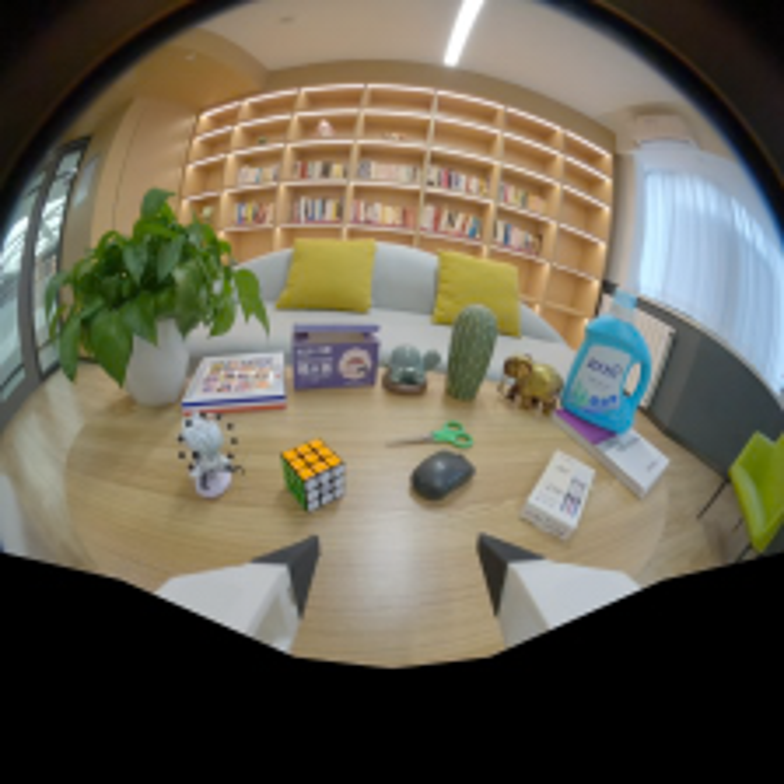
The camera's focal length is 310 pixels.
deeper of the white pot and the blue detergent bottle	the blue detergent bottle
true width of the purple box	153 mm
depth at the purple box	533 mm
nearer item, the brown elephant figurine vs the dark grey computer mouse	the dark grey computer mouse
